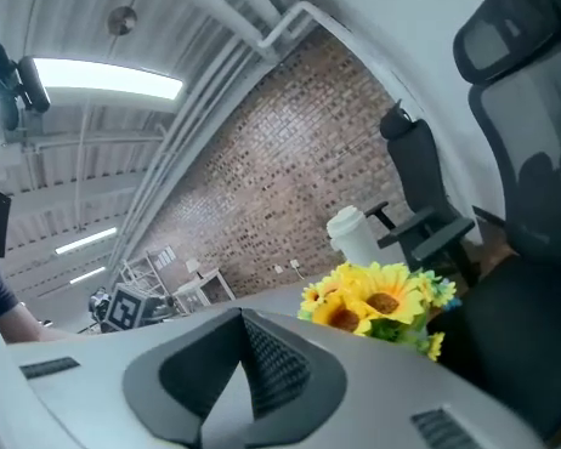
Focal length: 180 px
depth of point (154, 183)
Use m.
The depth is 2.44 m.
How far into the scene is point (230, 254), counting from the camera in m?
Estimated at 2.64 m.
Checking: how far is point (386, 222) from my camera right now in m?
Close to 1.32 m.
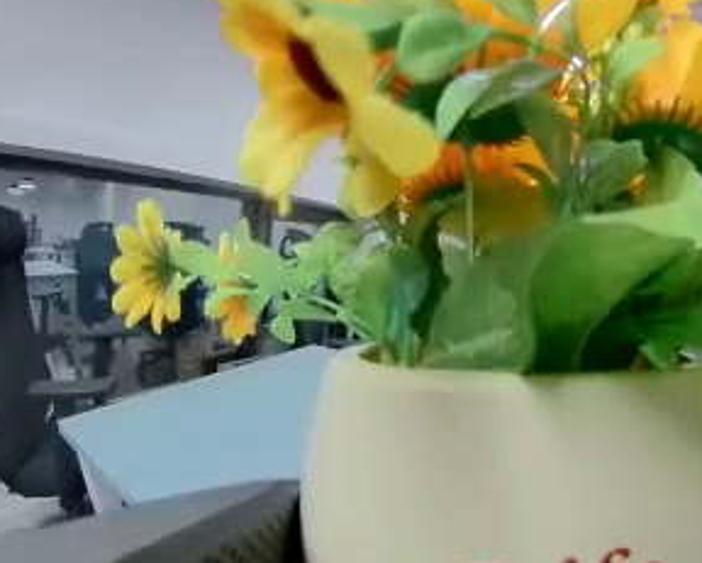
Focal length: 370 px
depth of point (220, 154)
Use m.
The depth is 1.98 m.
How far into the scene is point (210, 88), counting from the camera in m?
Estimated at 1.85 m.
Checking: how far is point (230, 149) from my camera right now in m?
Close to 2.02 m.
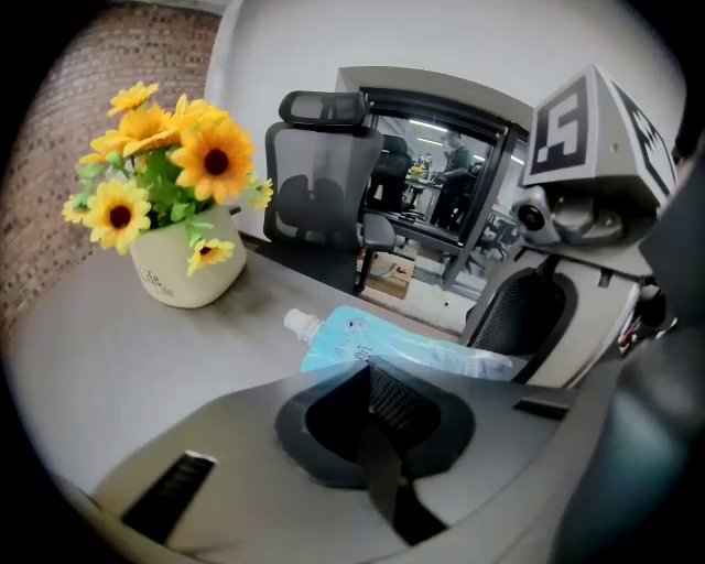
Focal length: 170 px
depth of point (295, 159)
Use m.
The depth is 0.59 m.
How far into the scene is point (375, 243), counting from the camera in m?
Estimated at 0.38 m.
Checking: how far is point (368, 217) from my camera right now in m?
Close to 0.50 m.
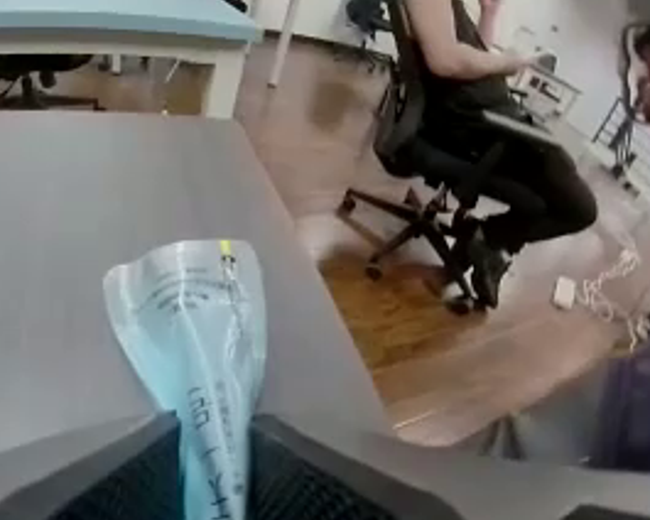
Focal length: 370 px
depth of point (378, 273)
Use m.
The depth is 1.35 m.
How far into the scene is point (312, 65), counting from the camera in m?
Estimated at 3.07 m.
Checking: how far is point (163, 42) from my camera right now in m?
Close to 0.48 m.
